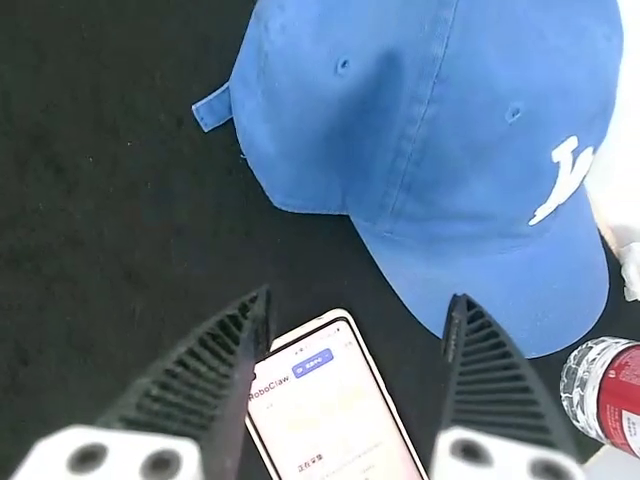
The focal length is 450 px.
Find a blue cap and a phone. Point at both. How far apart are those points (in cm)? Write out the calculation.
Blue cap: pixel (430, 150), depth ≈ 17.5 cm
Phone: pixel (330, 401), depth ≈ 23.7 cm
Offset in the image plane ≈ 12.5 cm
Depth offset = 23.7 - 17.5 = 6.2 cm
Straight-line distance = √(offset in the image plane² + depth offset²) = √(12.5² + 6.2²) = 14.0 cm
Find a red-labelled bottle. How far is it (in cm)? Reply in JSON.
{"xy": [605, 384], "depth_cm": 24.2}
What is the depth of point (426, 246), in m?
0.22
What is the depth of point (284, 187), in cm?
21.3
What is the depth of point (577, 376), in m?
0.26
